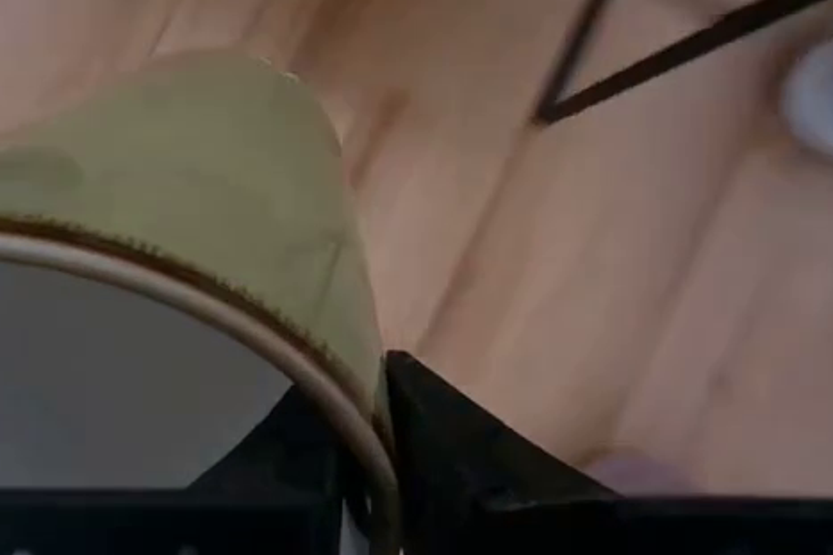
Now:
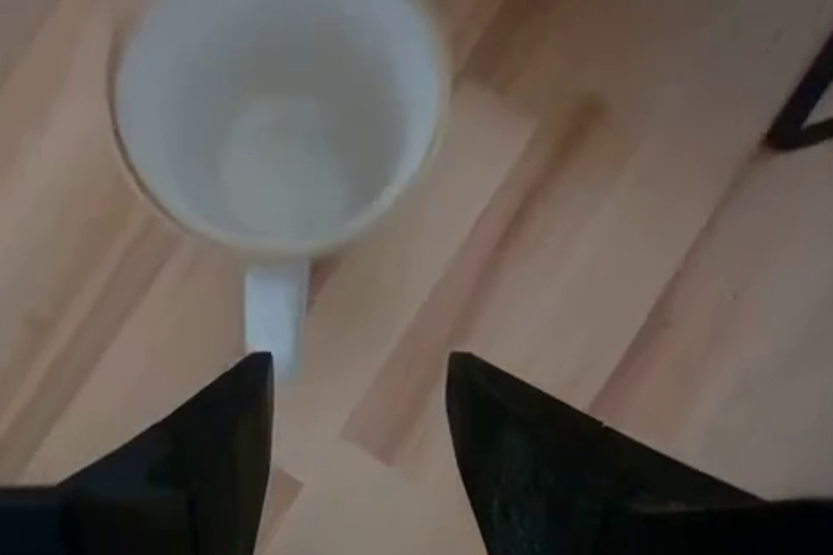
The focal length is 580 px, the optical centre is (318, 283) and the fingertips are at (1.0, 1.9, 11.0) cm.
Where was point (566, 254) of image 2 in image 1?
[388, 222]
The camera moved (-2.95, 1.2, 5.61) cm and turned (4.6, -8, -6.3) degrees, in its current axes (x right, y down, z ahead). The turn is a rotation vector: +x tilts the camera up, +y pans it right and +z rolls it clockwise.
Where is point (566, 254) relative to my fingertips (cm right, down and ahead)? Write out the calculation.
Match in image 1: (388, 222)
Lens distortion: small
Without the rotation = (388, 222) rotated by (-4.6, 8, 6.3) degrees = (475, 280)
Shift in x = 475 - 566 = -91 px
Pixels from centre = 475 - 318 = 157 px
Depth = (focal length × move right - pixels from centre × move ahead) / shift = (580 × (-2.95) - 157 × 5.61) / (-91) = (-1711 - 880.77) / (-91) = -2591.77 / (-91) = 28.5 cm
Right of the camera = (x - centre x) × depth / focal length = (566 - 318) × 28.5 / 580 = 12.2 cm
Down from the camera = (y - centre y) × depth / focal length = (254 - 283) × 28.5 / 580 = -1.4 cm
From the fingertips = (right, down, depth) - fingertips = (12.2, -1.4, 28.5) - (1.0, 1.9, 11.0) = (11.2, -3.3, 17.5) cm
Would closing now pinch that exact spot? no
